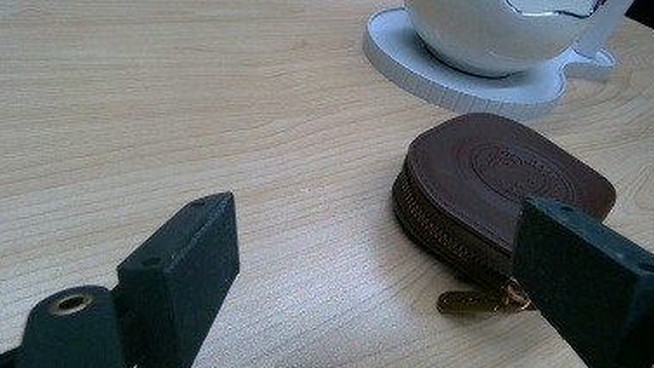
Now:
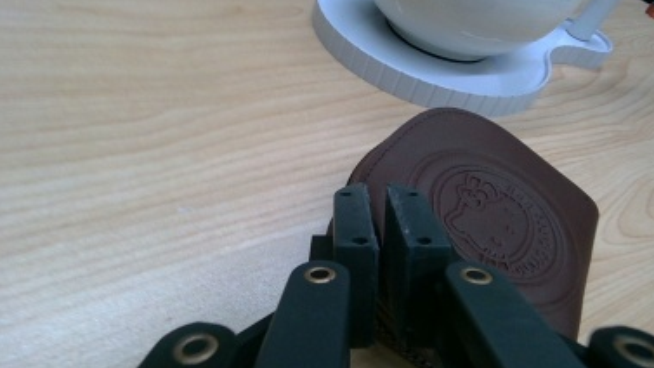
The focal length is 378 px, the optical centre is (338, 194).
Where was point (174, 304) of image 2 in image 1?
[314, 251]
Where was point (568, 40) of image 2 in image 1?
[576, 58]
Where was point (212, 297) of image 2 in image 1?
[339, 247]
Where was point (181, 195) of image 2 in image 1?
[300, 179]
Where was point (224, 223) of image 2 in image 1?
[335, 198]
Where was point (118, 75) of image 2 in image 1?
[232, 96]
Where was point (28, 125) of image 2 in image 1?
[181, 133]
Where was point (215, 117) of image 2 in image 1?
[310, 124]
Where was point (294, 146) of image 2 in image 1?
[372, 145]
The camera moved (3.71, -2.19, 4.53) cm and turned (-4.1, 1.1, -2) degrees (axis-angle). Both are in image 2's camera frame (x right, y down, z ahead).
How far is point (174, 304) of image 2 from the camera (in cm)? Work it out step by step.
Match in image 1: (314, 251)
Lens distortion: small
With the camera's turn undone = (314, 251) rotated by (4.1, -1.1, 2) degrees = (305, 223)
Parallax in x = 305 - 174 = 131 px
Pixels from centre = 305 - 338 = -33 px
Depth = (focal length × move right - pixels from centre × move ahead) / parallax = (378 × 3.71 - (-33) × 4.53) / 131 = (1402.38 - (-149.49)) / 131 = 1551.87 / 131 = 11.8 cm
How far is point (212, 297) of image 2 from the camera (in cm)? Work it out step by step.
Match in image 1: (339, 247)
Lens distortion: small
With the camera's turn undone = (339, 247) rotated by (4.1, -1.1, 2) degrees = (330, 220)
Parallax in x = 330 - 212 = 118 px
Pixels from centre = 330 - 338 = -8 px
Depth = (focal length × move right - pixels from centre × move ahead) / parallax = (378 × 3.71 - (-8) × 4.53) / 118 = (1402.38 - (-36.24)) / 118 = 1438.62 / 118 = 12.2 cm
